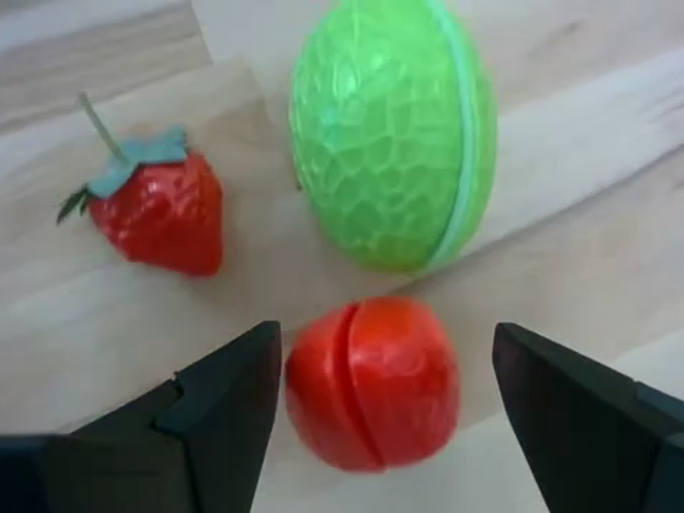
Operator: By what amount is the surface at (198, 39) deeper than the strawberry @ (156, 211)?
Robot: ~29 millimetres
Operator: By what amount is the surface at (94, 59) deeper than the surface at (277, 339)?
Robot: ~33 millimetres
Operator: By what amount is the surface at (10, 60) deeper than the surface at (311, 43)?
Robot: ~21 millimetres
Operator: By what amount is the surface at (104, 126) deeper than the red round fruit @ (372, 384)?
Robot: ~30 millimetres
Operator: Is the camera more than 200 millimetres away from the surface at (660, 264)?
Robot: no
